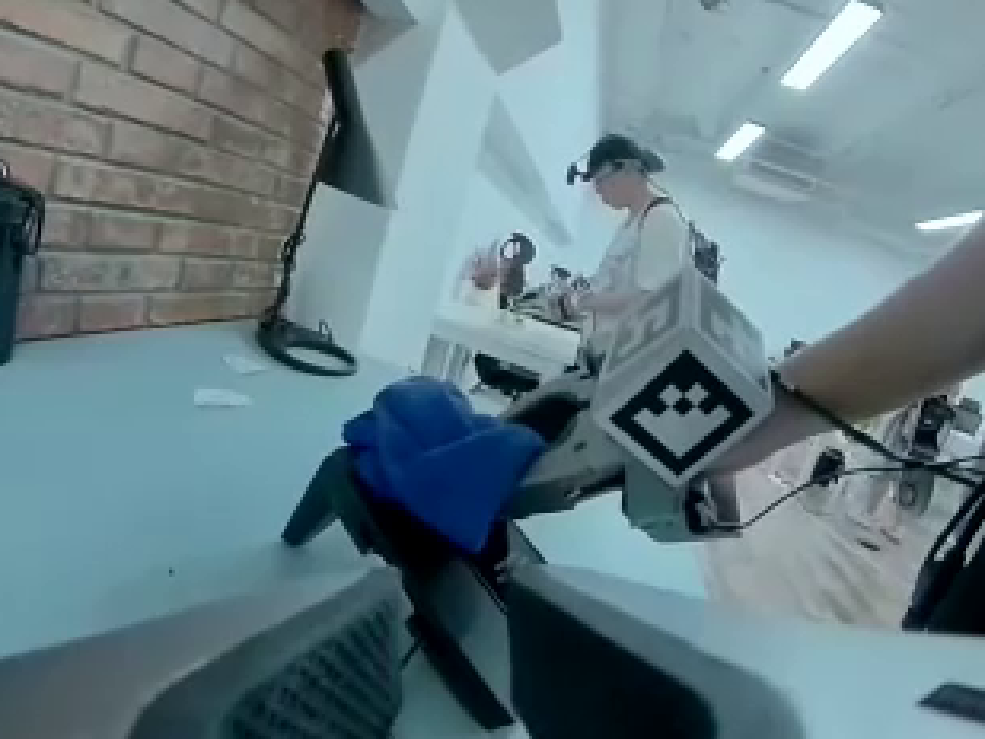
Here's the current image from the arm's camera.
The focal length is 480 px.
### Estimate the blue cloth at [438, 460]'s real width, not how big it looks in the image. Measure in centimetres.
10.6 cm

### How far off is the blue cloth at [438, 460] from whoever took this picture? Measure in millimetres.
293 mm

